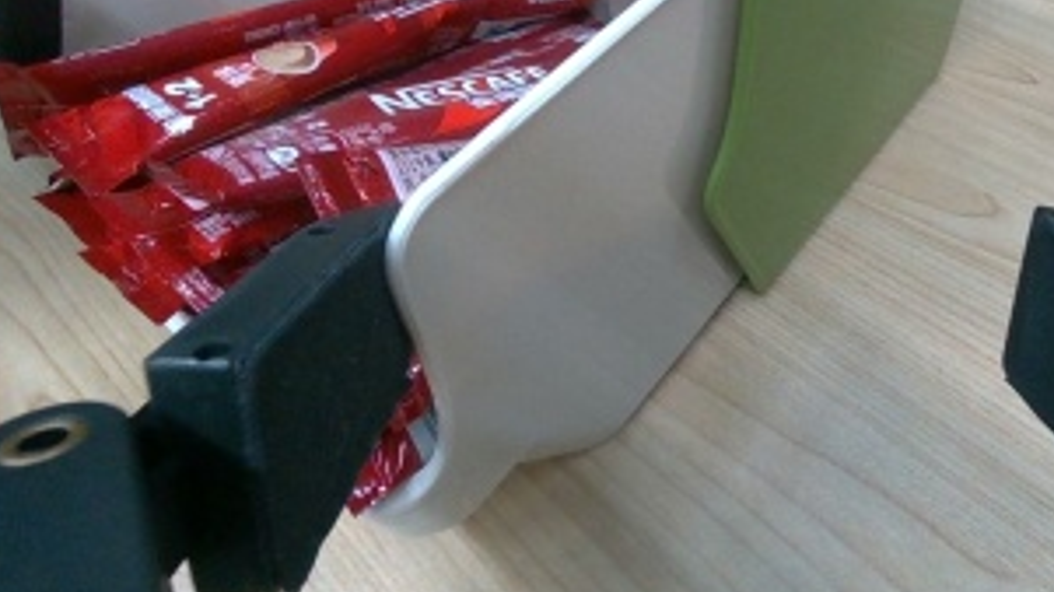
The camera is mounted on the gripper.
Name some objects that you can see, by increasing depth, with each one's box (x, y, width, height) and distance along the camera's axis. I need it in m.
1. red coffee sachet: [179, 200, 136, 66], 0.148 m
2. red coffee sachet: [88, 182, 126, 60], 0.148 m
3. red coffee sachet: [298, 140, 171, 77], 0.153 m
4. red coffee sachet: [151, 21, 444, 186], 0.178 m

